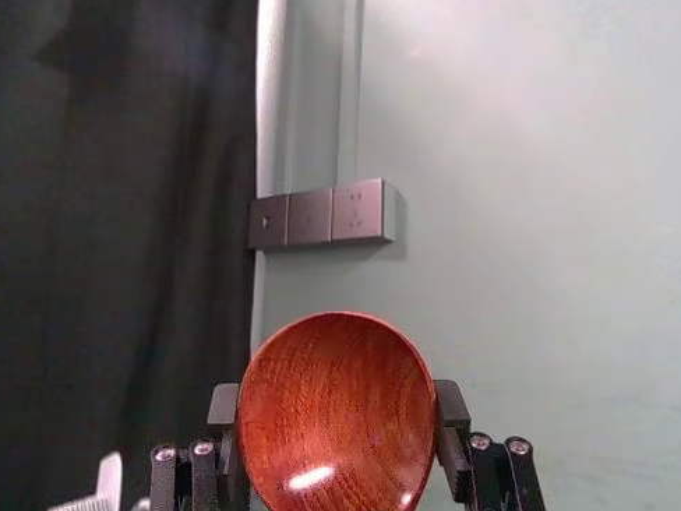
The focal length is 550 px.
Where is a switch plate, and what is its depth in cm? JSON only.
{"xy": [309, 221], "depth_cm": 86.6}
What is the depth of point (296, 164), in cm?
96.9
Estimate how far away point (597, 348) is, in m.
0.616
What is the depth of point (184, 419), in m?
0.855
